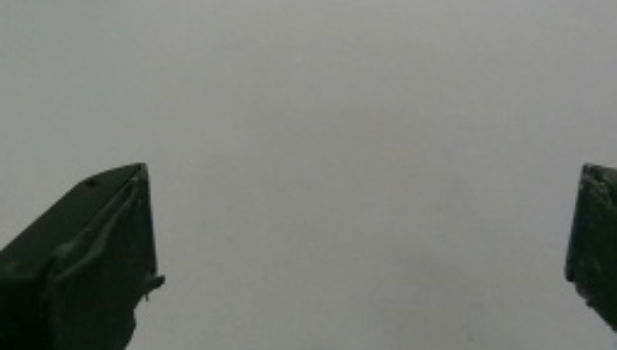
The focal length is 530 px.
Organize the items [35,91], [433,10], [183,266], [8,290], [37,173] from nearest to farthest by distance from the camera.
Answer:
1. [8,290]
2. [183,266]
3. [37,173]
4. [35,91]
5. [433,10]

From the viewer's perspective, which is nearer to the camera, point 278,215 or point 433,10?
point 278,215

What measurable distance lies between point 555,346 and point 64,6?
264 millimetres

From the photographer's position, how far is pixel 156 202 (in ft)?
0.638

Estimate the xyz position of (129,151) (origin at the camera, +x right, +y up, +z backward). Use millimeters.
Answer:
(-70, 9, -209)

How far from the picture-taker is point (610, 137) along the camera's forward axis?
8.08 inches

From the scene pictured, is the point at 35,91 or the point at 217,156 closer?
the point at 217,156

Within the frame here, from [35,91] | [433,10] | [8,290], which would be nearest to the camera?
[8,290]

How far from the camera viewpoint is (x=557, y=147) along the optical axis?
203 millimetres

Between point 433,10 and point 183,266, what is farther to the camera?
point 433,10

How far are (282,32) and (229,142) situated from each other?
68mm

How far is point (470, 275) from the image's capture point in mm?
174

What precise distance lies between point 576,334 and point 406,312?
0.171 ft

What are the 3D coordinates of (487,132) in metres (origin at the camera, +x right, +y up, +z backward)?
(0.071, 0.017, -0.209)

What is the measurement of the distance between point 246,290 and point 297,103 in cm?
8.4

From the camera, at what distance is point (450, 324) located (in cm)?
16.5

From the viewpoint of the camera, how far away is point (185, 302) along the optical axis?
172mm

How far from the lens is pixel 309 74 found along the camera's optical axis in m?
0.231

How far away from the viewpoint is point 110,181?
8.7 cm

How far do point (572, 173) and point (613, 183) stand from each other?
12.4cm

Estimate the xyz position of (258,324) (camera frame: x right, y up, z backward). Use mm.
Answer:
(-16, -47, -167)

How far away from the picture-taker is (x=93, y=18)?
0.852 feet

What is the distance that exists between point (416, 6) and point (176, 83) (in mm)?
121
